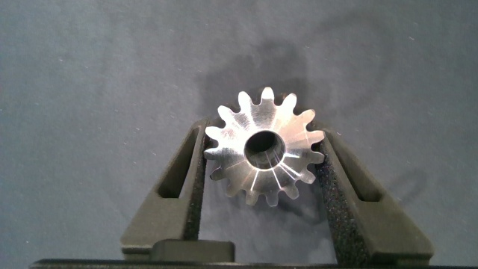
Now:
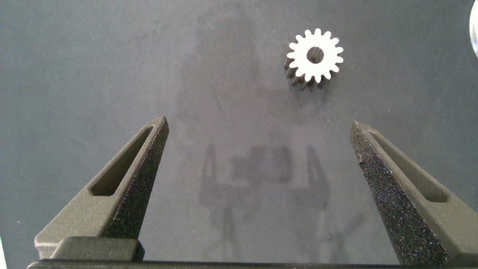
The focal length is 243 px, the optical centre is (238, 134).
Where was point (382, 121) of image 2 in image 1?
hidden
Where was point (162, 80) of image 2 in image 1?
[20, 184]
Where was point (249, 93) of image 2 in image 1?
hidden
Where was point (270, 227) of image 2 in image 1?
out of view
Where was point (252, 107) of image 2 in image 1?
hidden
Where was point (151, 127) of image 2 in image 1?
on the gripper
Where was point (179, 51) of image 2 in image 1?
[33, 133]
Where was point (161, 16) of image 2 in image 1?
out of view
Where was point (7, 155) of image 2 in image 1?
out of view
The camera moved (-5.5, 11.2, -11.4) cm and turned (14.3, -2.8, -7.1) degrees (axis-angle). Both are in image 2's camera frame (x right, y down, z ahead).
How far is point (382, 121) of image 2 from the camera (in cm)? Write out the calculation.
Same point in image 1: hidden, so can't triangulate
Estimated depth ≈ 24.4 cm
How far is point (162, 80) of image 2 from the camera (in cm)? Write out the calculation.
Same point in image 1: (20, 184)
Lens distortion: small
Without the rotation = (20, 184) rotated by (-14.3, 2.8, 7.1) degrees = (18, 219)
Parallax in x = 18 − 162 = -144 px
Pixels from centre = 18 − 238 = -220 px
Depth = (focal length × move right − pixels from centre × move ahead) ÷ parallax = (243 × (-5.5) − (-220) × (-11.4)) ÷ (-144) = (-1336.5 − 2508) ÷ (-144) = -3844.5 ÷ (-144) = 26.7 cm
